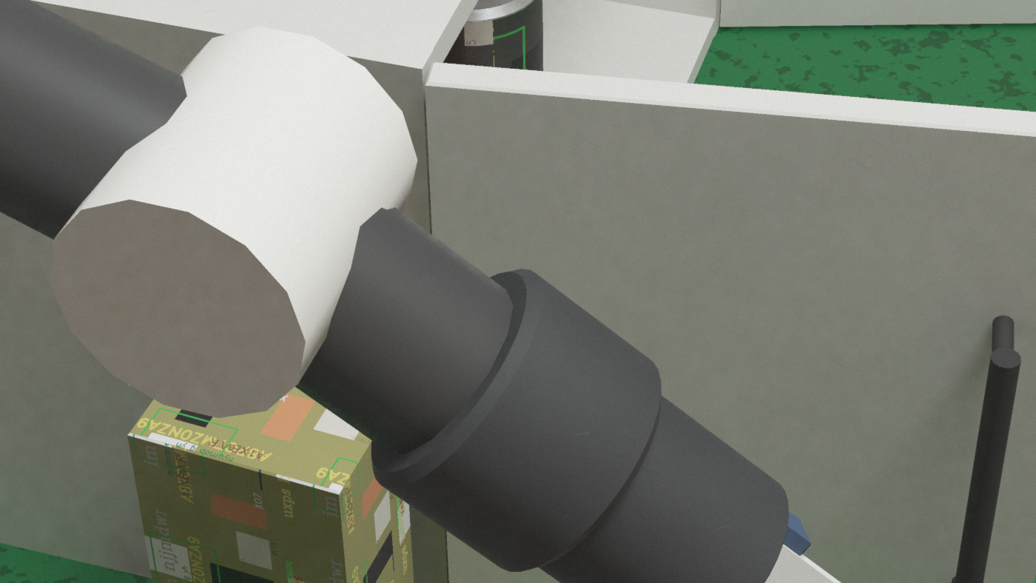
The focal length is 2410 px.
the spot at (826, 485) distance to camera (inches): 38.1
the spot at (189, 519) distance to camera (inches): 38.0
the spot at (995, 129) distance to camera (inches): 33.1
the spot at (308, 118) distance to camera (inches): 23.6
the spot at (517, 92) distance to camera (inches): 33.9
